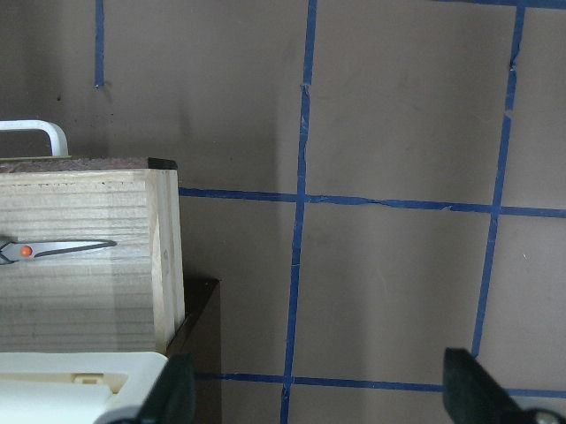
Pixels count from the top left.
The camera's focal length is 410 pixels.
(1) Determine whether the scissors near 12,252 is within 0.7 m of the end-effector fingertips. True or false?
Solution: true
